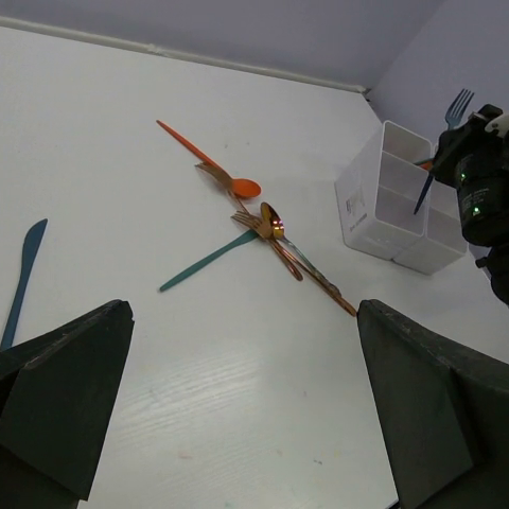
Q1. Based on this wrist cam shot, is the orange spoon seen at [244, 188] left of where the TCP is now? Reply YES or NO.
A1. YES

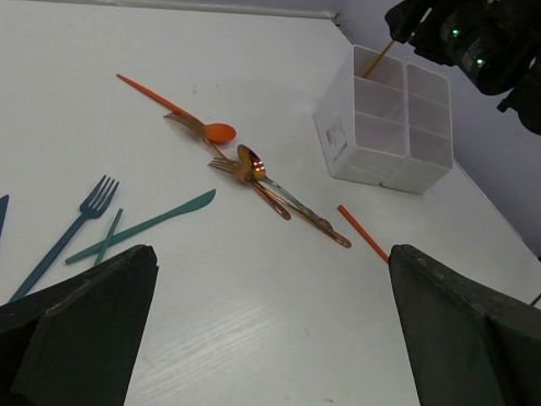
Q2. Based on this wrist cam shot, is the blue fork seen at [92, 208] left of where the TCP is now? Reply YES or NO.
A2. YES

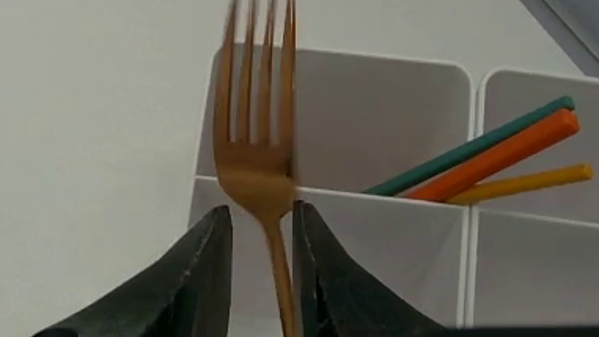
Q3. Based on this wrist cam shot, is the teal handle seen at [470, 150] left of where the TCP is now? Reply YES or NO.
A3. NO

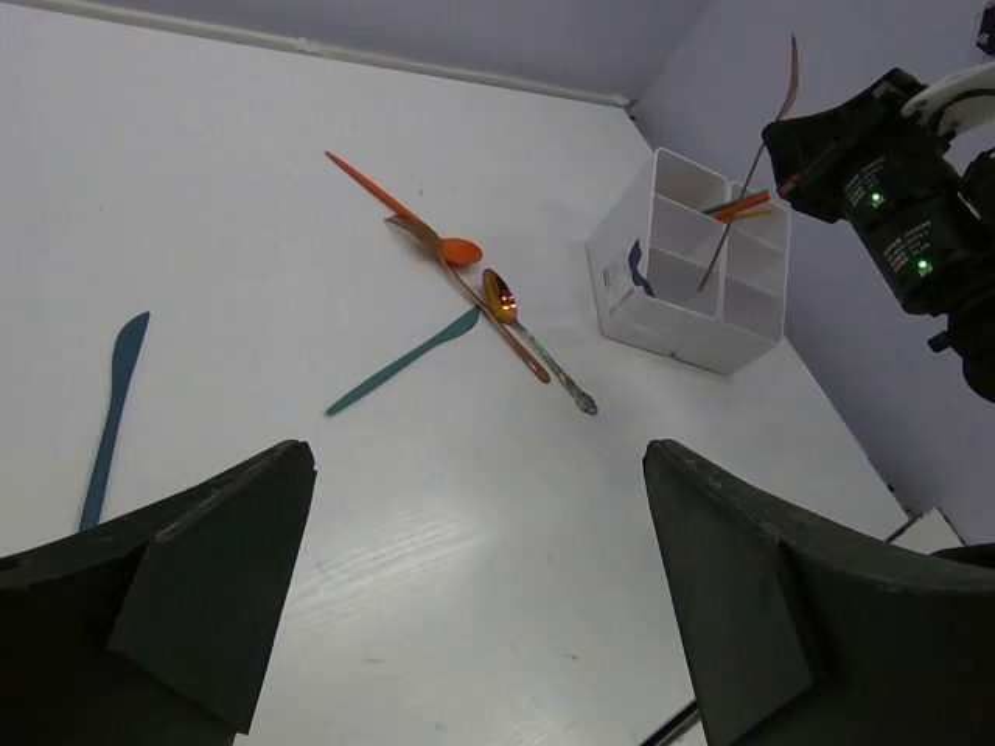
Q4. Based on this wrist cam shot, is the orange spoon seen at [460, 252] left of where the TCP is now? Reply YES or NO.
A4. YES

